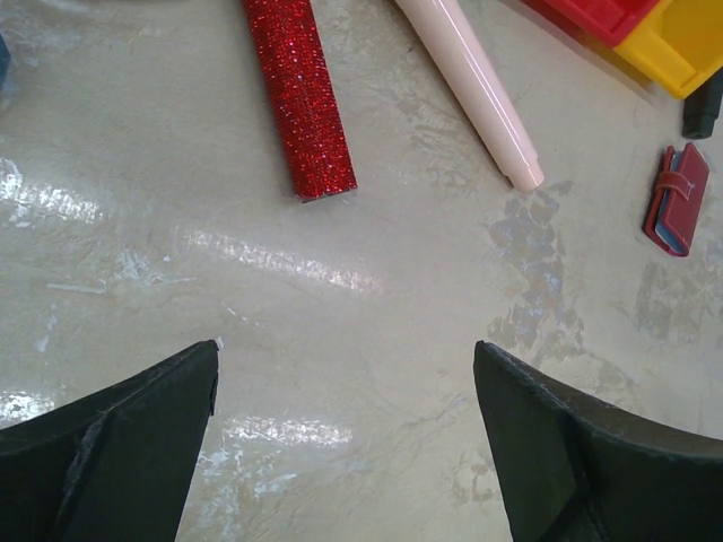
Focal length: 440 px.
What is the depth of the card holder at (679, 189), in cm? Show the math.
True span ≈ 11.4 cm
Edge pixels: (664, 248), (690, 144)
Span in pixels = sqrt((690 - 664)^2 + (248 - 144)^2) = 107 px
Distance = focal length * true span / span in pixels = 440 * 11.4 / 107 = 46.9 cm
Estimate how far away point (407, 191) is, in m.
0.328
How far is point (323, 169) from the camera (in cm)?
25.8
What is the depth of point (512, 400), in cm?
10.8
